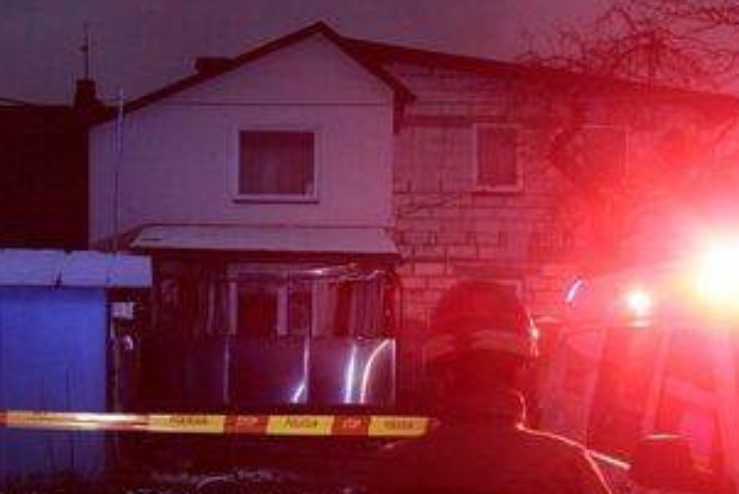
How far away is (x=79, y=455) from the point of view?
16.6m

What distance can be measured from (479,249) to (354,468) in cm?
992

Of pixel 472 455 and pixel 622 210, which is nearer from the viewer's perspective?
pixel 472 455

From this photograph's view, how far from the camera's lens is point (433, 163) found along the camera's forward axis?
28.2 m

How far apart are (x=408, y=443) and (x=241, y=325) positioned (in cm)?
2316

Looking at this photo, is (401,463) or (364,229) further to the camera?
(364,229)

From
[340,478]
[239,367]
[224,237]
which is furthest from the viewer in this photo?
[224,237]

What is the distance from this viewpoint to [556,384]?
7.46 metres

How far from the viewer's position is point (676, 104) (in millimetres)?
27895

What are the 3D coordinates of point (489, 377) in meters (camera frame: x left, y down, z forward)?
(-0.29, 0.31, 3.08)

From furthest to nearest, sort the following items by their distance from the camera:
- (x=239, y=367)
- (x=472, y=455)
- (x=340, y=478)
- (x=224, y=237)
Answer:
(x=224, y=237) → (x=239, y=367) → (x=340, y=478) → (x=472, y=455)

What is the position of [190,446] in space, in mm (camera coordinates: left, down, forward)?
(2671, 2962, 19133)

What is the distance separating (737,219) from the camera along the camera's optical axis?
84.8 ft

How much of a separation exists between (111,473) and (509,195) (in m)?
13.7

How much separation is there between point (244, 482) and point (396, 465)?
46.9 ft

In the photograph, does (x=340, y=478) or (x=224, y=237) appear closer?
(x=340, y=478)

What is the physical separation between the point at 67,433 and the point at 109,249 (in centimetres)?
1105

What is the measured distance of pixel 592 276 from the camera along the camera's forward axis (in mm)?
7360

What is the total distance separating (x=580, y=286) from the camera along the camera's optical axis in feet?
24.8

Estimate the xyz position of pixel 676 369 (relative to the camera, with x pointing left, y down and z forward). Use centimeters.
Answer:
(-131, 53, 557)

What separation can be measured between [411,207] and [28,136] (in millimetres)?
13010

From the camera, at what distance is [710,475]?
15.9ft

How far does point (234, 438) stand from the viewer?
1964 cm
